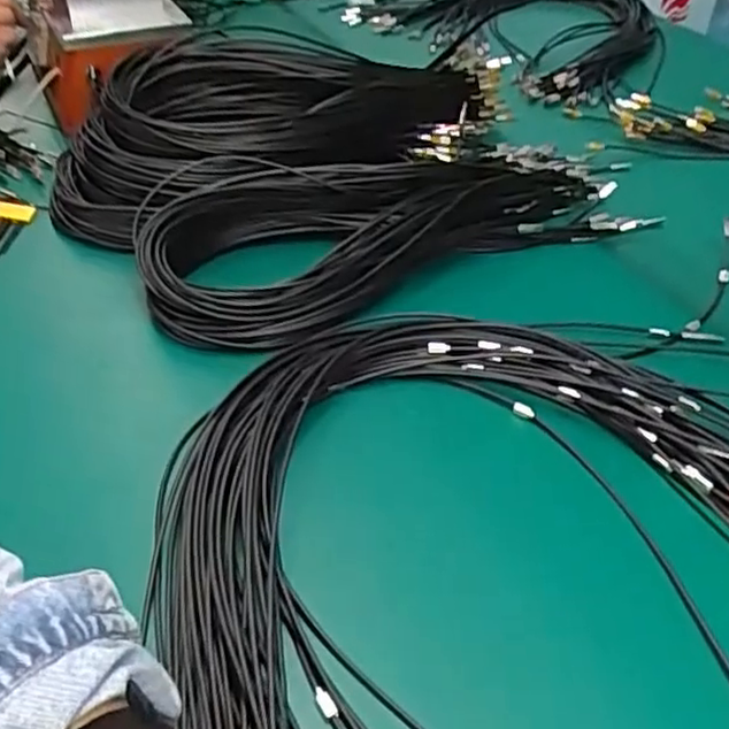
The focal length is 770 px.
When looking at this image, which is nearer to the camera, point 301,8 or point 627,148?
point 627,148

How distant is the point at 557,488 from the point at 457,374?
123 mm

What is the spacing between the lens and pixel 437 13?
1.33 meters

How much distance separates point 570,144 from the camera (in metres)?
0.94

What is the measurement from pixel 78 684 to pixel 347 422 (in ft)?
1.00

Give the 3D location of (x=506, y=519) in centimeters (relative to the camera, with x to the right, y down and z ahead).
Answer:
(10.1, 11.0, 55.2)

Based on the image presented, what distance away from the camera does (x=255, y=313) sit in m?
0.65

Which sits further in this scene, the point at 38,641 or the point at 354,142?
the point at 354,142

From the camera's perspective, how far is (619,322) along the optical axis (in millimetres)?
672

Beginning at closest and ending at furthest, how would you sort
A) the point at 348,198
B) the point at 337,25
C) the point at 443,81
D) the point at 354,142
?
1. the point at 348,198
2. the point at 354,142
3. the point at 443,81
4. the point at 337,25

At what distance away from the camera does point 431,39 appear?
1287mm

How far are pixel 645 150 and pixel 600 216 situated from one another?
21.6 centimetres

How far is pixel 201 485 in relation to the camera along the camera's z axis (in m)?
0.53

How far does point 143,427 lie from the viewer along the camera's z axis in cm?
78.5

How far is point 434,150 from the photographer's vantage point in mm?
902

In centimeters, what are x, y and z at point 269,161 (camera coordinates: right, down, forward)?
(-9.3, -19.9, 75.9)

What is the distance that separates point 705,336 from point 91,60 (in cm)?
71.8

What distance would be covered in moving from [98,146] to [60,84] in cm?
20.3

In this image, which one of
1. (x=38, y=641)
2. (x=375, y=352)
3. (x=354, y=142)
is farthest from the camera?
(x=354, y=142)

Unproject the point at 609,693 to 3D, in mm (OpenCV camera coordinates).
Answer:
(154, 207, 486)

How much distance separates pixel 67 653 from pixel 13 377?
0.54 m

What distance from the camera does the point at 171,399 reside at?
0.74 metres

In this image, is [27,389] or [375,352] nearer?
[375,352]
